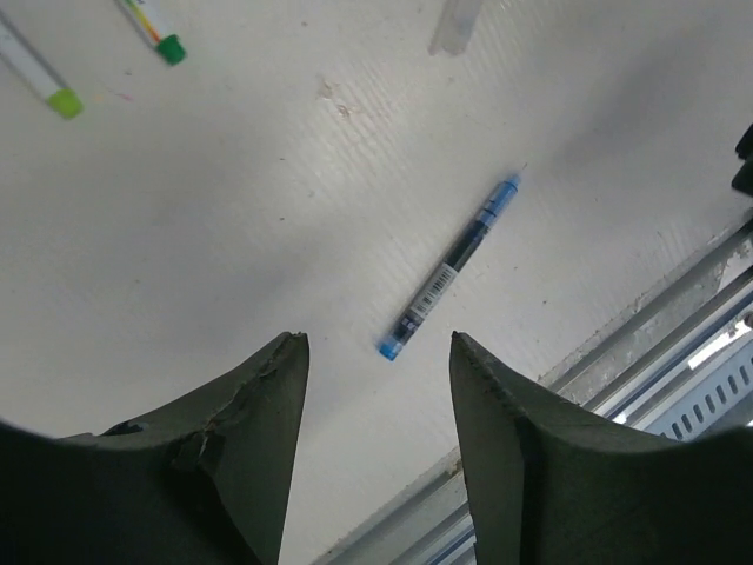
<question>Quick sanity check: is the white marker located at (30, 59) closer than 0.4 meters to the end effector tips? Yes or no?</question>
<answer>yes</answer>
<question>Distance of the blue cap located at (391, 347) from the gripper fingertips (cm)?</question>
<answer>9.4 centimeters</answer>
